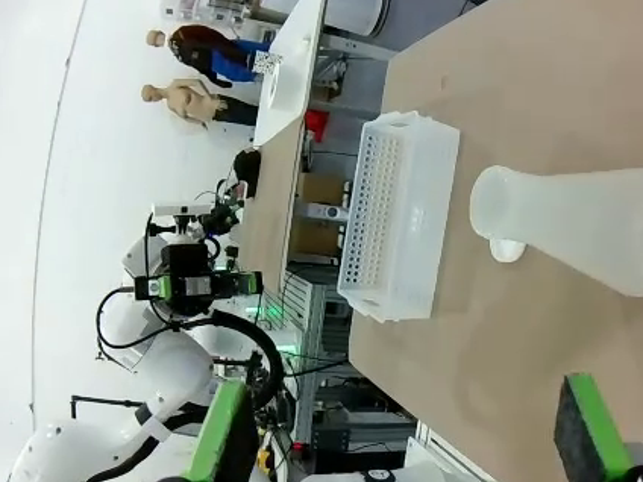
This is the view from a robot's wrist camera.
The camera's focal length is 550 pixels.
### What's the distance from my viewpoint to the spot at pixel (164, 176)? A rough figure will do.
Roughly 15 feet.

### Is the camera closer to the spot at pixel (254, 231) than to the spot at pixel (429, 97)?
Nope.

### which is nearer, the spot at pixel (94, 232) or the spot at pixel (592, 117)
The spot at pixel (592, 117).

